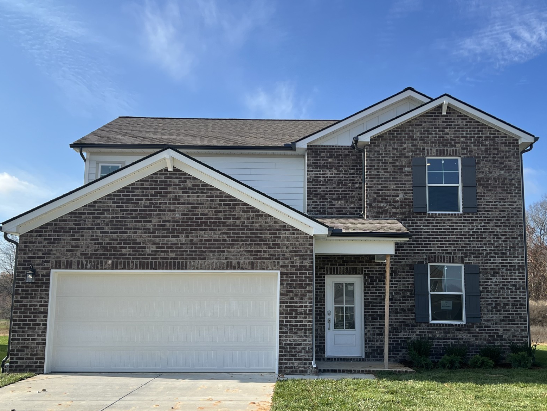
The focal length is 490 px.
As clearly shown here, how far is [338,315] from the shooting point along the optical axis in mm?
12584

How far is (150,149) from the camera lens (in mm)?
14204

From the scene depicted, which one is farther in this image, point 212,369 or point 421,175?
point 421,175

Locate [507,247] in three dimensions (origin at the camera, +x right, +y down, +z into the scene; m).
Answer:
(6.15, 1.10, 12.46)

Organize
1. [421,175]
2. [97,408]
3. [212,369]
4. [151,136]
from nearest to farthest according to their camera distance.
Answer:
[97,408] → [212,369] → [421,175] → [151,136]

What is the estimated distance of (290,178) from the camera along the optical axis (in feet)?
46.8

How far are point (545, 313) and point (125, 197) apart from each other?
30814 mm

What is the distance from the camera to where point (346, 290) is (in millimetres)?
12713

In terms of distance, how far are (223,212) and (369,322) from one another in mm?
4812

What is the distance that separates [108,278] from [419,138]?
340 inches

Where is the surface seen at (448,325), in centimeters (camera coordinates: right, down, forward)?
(445, 307, 1212)

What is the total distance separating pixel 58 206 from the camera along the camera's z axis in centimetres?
1083

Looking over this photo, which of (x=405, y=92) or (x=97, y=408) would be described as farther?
(x=405, y=92)

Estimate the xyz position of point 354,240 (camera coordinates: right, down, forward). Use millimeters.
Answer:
(1921, 817, 11417)

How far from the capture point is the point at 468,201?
1266 centimetres

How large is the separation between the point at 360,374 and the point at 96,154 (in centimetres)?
968

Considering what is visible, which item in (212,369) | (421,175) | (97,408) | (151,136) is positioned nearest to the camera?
(97,408)

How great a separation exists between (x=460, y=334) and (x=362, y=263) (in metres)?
3.03

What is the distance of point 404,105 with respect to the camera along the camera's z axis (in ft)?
47.6

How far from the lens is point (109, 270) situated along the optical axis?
35.4ft

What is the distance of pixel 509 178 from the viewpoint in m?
12.8

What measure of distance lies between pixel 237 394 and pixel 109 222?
16.0 ft

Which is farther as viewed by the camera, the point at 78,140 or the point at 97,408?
the point at 78,140
